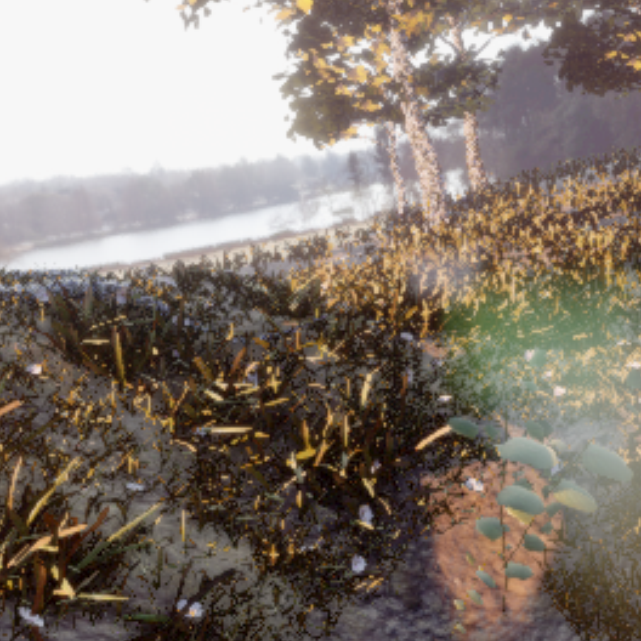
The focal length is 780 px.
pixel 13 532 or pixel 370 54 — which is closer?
pixel 13 532

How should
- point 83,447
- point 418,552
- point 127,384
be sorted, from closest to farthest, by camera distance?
point 83,447, point 418,552, point 127,384

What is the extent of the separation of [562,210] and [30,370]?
2811 cm

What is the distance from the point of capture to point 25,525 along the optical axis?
7241 mm

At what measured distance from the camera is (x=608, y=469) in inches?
315

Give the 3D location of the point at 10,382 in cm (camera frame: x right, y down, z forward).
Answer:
(-376, 69, 1010)

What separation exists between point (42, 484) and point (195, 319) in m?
4.78

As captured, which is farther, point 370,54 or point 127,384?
point 370,54

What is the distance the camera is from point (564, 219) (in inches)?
1232

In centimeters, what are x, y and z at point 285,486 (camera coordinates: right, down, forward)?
(-37, 193, 969)

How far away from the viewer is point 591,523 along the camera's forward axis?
388 inches

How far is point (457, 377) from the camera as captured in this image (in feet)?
47.5

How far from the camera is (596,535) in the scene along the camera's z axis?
972 cm

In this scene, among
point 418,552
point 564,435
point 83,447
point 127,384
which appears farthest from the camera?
point 564,435

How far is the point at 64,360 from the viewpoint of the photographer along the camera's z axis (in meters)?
10.6

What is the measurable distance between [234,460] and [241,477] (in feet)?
1.08

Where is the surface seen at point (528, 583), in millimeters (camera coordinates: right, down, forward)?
(2513, 3065, 9463)

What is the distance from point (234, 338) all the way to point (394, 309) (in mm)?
4289

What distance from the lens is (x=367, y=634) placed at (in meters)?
8.53

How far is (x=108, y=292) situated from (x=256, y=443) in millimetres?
3885

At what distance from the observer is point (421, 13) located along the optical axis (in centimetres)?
3407

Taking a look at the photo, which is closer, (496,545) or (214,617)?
(214,617)

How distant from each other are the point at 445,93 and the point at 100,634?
114ft
